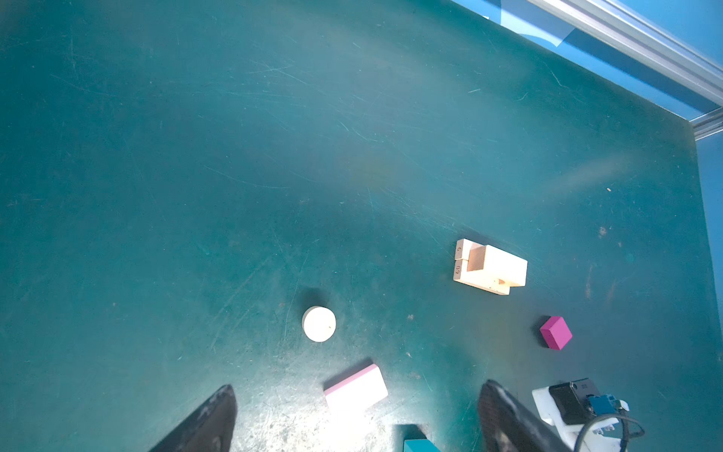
<question>From where this photo was taken, how far away is the spot at pixel column 441, row 38?
[1] 14.6in [2] 38.5in [3] 23.7in [4] 62.3in</question>
<answer>1</answer>
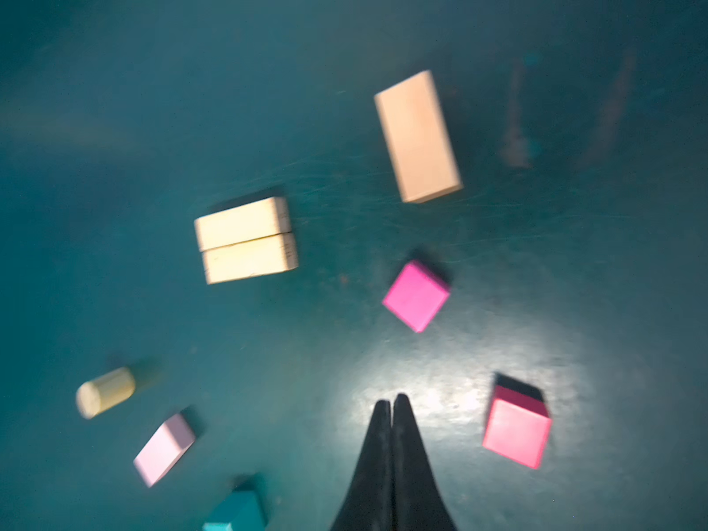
<question>From where this photo was taken, how far away is the spot at pixel column 51, row 429?
[1] 16.2in [2] 8.2in [3] 4.2in [4] 2.1in</question>
<answer>1</answer>
